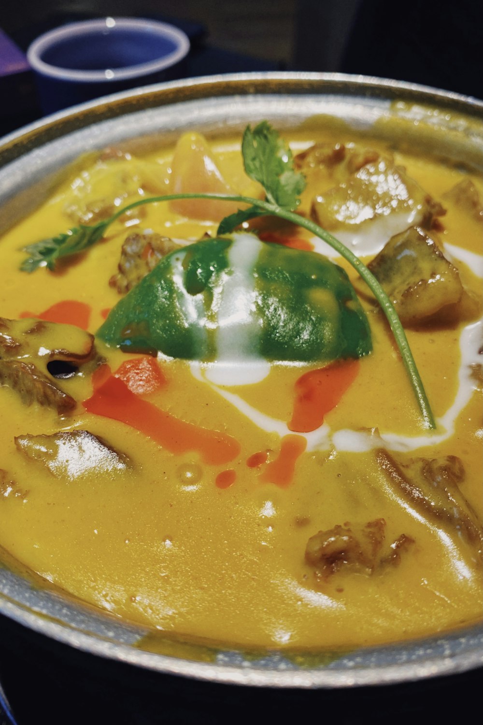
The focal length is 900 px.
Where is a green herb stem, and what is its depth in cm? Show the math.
Position in the image: (256, 208)
Opposite edges: (30, 246), (401, 324)
Size in pixels = √((401 − 30)² + (324 − 246)²) = 379 px
Physical size ≈ 12.0 cm
Distance from the camera = focal length × physical size ÷ size in pixels = 900 × 12.0 ÷ 379 = 28.5 cm
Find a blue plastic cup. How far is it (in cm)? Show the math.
Position in the image: (104, 58)
Opposite edges: (34, 71), (189, 42)
Size in pixels = √((189 − 34)² + (71 − 42)²) = 158 px
Physical size ≈ 6.7 cm
Distance from the camera = focal length × physical size ÷ size in pixels = 900 × 6.7 ÷ 158 = 38.2 cm
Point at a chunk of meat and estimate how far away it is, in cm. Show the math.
Position in the image: (374, 198)
Opposite edges: (312, 203), (428, 194)
Size in pixels = √((428 − 312)² + (203 − 194)²) = 116 px
Physical size ≈ 4.1 cm
Distance from the camera = focal length × physical size ÷ size in pixels = 900 × 4.1 ÷ 116 = 31.8 cm
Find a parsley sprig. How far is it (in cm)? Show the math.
Position in the image: (275, 202)
Opposite edges: (29, 246), (388, 298)
Size in pixels = √((388 − 29)² + (298 − 246)²) = 363 px
Physical size ≈ 12.6 cm
Distance from the camera = focal length × physical size ÷ size in pixels = 900 × 12.6 ÷ 363 = 31.2 cm
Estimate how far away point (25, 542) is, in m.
0.238
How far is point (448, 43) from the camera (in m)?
0.470
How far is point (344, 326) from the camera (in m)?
0.276
